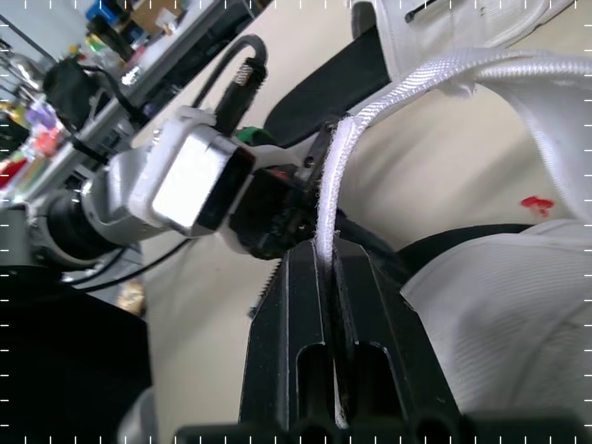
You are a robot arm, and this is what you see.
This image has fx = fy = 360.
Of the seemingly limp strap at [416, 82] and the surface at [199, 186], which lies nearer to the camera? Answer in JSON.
{"result": "seemingly limp strap at [416, 82]"}
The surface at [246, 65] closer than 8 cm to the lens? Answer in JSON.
{"result": false}
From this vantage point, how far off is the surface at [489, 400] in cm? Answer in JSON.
{"result_cm": 9.0}
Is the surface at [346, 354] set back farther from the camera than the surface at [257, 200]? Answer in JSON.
{"result": false}
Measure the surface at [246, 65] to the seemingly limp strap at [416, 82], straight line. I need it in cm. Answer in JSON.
{"result_cm": 8.4}
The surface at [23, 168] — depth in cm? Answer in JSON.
{"result_cm": 116.1}
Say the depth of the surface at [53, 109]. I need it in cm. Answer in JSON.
{"result_cm": 115.5}
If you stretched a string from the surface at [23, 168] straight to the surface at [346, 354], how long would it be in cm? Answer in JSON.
{"result_cm": 144.2}
